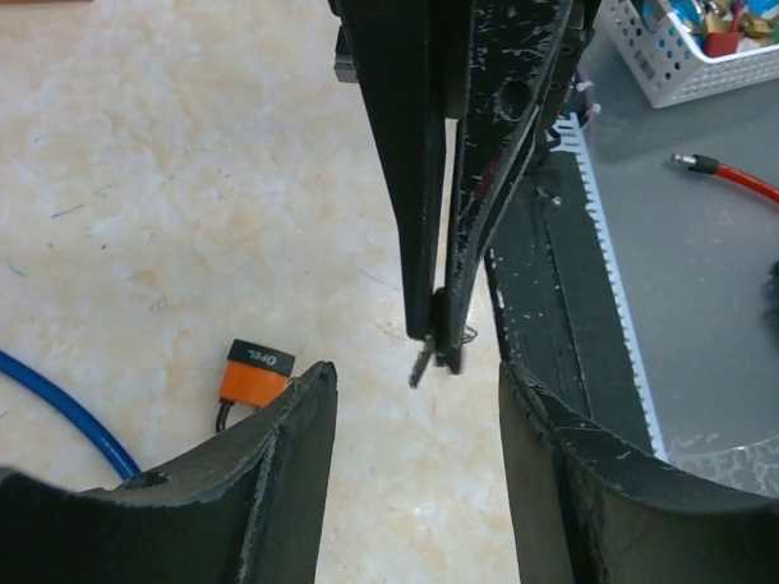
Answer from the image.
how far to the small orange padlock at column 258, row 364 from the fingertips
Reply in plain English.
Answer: The gap between the jaw tips and the small orange padlock at column 258, row 364 is about 0.263 m.
